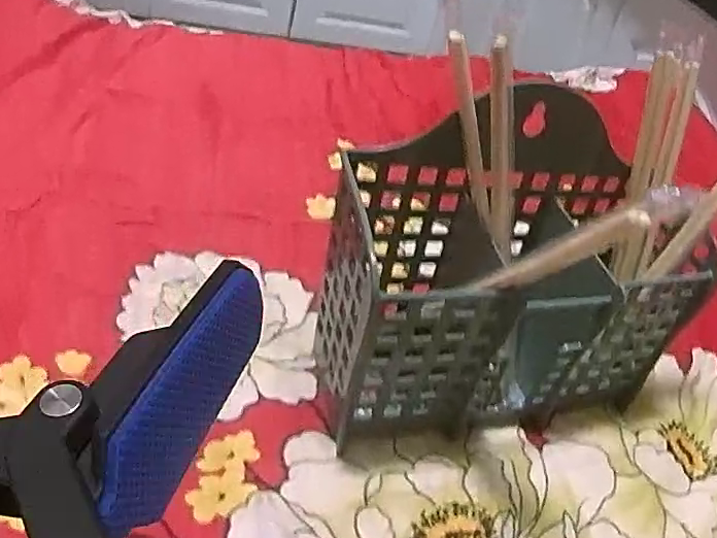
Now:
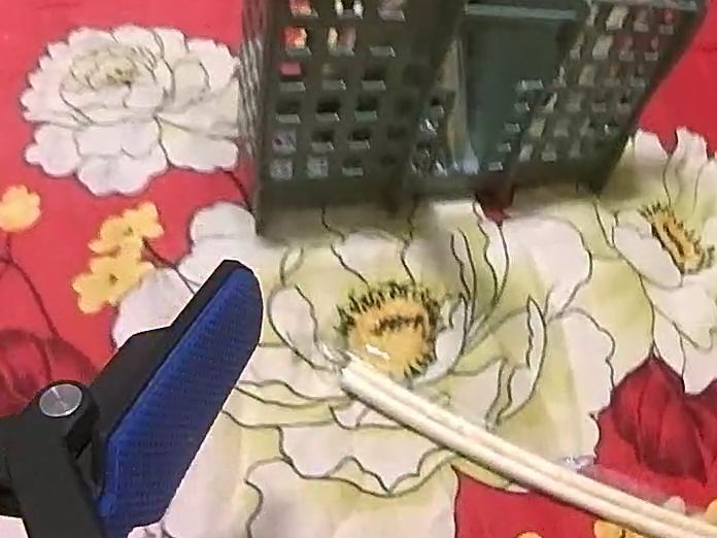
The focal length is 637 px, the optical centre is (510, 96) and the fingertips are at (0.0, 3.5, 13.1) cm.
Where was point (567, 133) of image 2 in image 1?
[599, 373]
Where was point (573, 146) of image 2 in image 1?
[603, 381]
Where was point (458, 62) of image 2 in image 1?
[514, 336]
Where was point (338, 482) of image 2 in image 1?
out of view
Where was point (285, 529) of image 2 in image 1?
out of view
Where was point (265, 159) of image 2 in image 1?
[352, 406]
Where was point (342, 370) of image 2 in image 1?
out of view
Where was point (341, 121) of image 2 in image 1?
[416, 380]
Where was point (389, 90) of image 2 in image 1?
[457, 360]
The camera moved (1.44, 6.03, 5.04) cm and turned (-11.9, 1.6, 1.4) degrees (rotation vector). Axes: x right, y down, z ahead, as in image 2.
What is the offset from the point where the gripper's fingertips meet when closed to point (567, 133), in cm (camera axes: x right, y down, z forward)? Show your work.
Match in image 1: (599, 373)
Lens distortion: too large to triangulate
Depth by eye ≈ 27.9 cm
Right of the camera = (x - centre x) × depth / focal length = (567 - 510) × 27.9 / 637 = 2.5 cm
Down from the camera = (y - centre y) × depth / focal length = (133 - 96) × 27.9 / 637 = 1.6 cm
Offset = (right, down, depth) - fingertips = (2.5, 1.6, 27.9) - (0.0, 3.5, 13.1) = (2.5, -1.9, 14.8) cm
Is that point where the fingertips would close? no
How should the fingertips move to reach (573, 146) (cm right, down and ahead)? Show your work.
Match in image 1: (603, 381)
Lens distortion: too large to triangulate
Depth by eye ≈ 29.2 cm
Right of the camera = (x - centre x) × depth / focal length = (573 - 510) × 29.2 / 637 = 2.9 cm
Down from the camera = (y - centre y) × depth / focal length = (146 - 96) × 29.2 / 637 = 2.3 cm
Offset = (right, down, depth) - fingertips = (2.9, 2.3, 29.2) - (0.0, 3.5, 13.1) = (2.9, -1.2, 16.1) cm
Is that point where the fingertips would close? no
